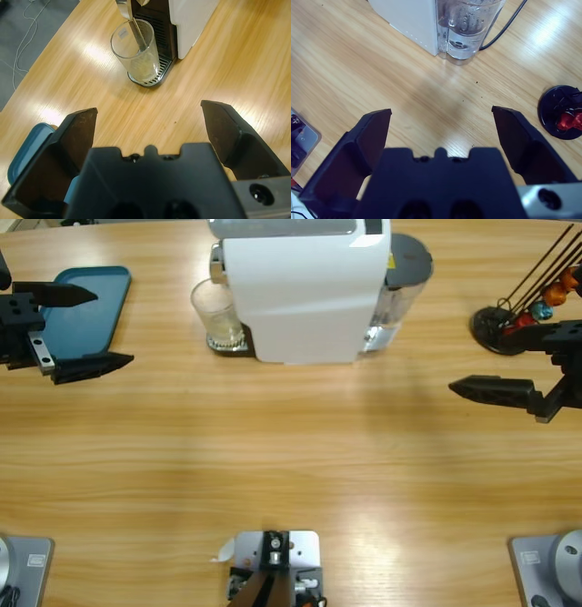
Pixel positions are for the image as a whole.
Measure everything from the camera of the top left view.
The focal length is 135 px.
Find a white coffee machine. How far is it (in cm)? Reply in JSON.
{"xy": [193, 18], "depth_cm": 23.6}
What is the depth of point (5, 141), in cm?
37.1
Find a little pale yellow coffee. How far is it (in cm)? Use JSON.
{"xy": [143, 70], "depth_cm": 24.9}
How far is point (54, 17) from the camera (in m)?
1.660
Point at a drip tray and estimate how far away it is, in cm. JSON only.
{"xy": [154, 81], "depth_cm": 28.1}
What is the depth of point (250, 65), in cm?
26.4
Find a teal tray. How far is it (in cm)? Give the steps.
Position in the image: (25, 152)
Edge pixels: (7, 175), (47, 124)
Apparent size = sqrt((47 - 7)**2 + (175 - 124)**2) = 65 px
Physical size ~ 17.0 cm
Distance from the camera = focal length * physical size / apparent size = 135 * 17.0 / 65 = 35.3 cm
